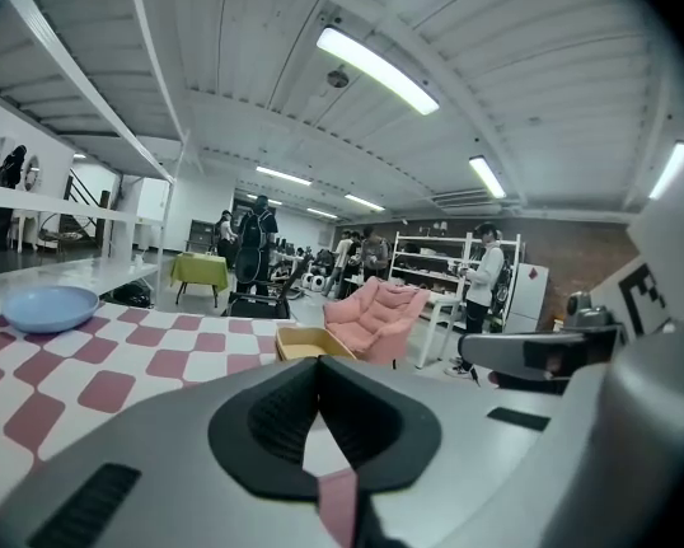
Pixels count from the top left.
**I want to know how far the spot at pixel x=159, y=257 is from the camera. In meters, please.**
About 1.319 m.

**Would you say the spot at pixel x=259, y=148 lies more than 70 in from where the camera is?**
Yes.

